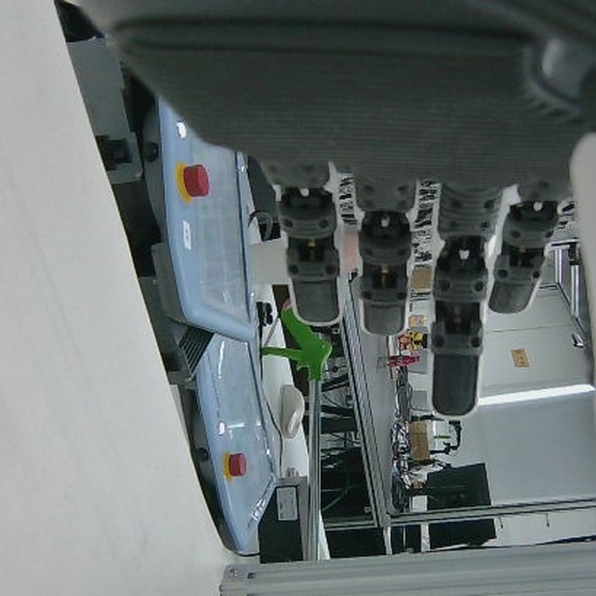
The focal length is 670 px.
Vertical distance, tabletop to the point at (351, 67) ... 23.8 cm.
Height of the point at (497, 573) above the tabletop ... 26.3 cm.
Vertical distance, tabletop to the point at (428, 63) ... 24.7 cm.
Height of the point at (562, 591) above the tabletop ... 32.0 cm.
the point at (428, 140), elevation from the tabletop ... 24.6 cm.
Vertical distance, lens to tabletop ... 24.7 cm.
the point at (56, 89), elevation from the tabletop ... 0.0 cm.
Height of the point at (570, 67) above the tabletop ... 26.2 cm.
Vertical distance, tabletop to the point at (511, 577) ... 27.6 cm.
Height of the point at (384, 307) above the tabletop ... 22.4 cm.
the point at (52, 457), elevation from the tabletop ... 0.0 cm.
